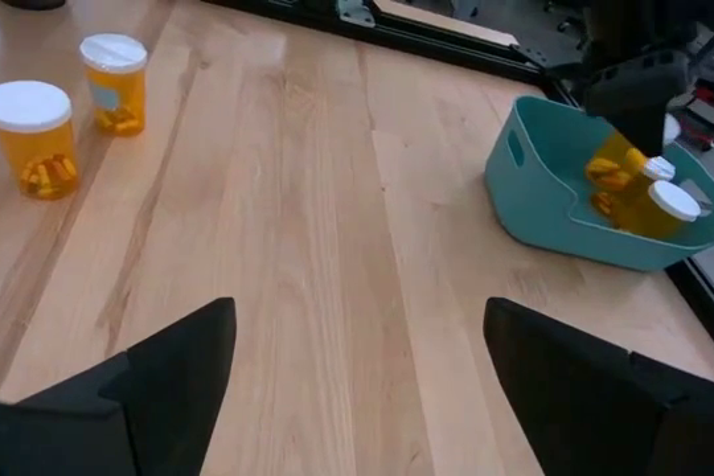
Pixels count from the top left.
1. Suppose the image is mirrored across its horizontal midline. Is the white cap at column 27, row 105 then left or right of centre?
left
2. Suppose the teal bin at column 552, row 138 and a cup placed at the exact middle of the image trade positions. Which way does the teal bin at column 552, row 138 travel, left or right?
left
